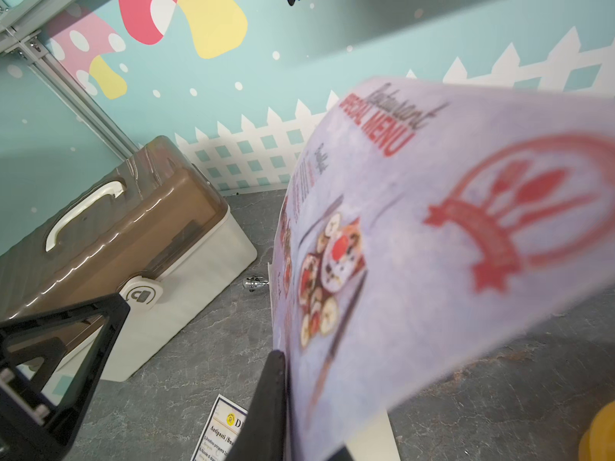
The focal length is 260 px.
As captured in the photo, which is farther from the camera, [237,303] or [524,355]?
[237,303]

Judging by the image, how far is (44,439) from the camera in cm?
11.0

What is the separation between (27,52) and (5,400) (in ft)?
2.02

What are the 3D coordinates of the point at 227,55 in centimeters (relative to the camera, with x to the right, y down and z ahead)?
(-13.7, -27.7, 42.2)

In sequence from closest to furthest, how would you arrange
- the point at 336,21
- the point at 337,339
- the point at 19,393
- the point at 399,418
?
the point at 337,339, the point at 19,393, the point at 399,418, the point at 336,21

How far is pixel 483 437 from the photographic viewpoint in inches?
11.07

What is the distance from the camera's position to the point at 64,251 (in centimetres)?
31.4

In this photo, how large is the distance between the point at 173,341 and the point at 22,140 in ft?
1.45

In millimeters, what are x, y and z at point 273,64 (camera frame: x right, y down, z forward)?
(-59, -261, 424)

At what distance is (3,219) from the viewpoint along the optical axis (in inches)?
15.96

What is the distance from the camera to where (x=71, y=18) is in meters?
0.40

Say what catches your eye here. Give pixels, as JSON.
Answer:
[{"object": "SPECIAL MENU", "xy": [444, 239]}]

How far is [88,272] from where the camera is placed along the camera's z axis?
30.7 centimetres

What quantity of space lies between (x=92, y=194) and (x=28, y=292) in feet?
0.49

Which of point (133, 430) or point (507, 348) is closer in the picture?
point (507, 348)

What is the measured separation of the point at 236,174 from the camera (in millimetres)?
633

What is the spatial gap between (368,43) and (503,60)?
19.0cm

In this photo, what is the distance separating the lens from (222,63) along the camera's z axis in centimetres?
43.3
